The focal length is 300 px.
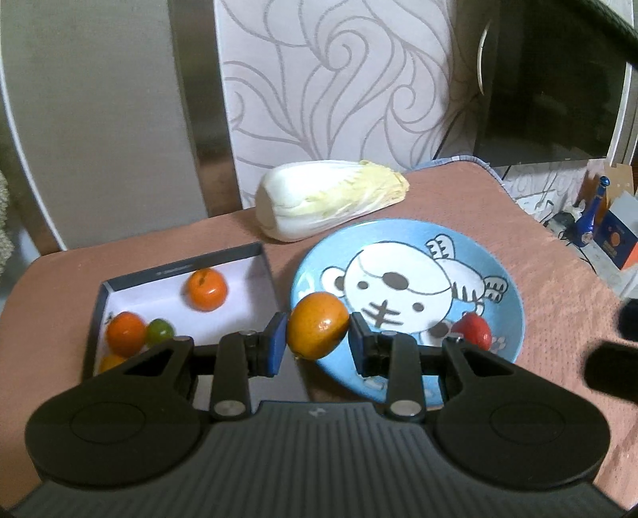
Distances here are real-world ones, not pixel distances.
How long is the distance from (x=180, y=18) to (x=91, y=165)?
23.1 centimetres

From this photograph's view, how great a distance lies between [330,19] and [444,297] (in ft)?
1.367

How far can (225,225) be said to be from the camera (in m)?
0.364

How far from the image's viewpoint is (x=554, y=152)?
59.0cm

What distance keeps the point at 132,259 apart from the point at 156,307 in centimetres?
10.6

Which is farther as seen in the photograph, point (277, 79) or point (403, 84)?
point (403, 84)

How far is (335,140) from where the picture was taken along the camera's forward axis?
0.491 m

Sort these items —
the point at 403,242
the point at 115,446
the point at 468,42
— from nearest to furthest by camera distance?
the point at 115,446
the point at 403,242
the point at 468,42

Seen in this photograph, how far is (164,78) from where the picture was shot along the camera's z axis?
0.956ft

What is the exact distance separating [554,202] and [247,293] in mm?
1173

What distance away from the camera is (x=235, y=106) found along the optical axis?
398mm

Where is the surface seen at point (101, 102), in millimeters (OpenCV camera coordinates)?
(-283, -192, 274)

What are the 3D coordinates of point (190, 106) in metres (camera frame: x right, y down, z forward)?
(-0.164, -0.183, 0.324)

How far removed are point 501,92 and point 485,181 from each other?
0.600 ft

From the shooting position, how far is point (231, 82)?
1.221ft

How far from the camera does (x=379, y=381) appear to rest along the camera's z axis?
0.654 feet

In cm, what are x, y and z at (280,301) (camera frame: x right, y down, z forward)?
(-2.9, 3.9, 22.4)

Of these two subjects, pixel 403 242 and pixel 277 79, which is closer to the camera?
pixel 403 242

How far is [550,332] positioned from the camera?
0.220 m

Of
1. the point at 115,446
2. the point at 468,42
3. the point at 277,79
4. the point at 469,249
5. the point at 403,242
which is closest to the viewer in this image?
the point at 115,446

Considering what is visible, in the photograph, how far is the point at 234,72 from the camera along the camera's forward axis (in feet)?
1.195

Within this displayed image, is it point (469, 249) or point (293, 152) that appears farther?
point (293, 152)

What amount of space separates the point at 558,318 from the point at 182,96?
1.662 ft
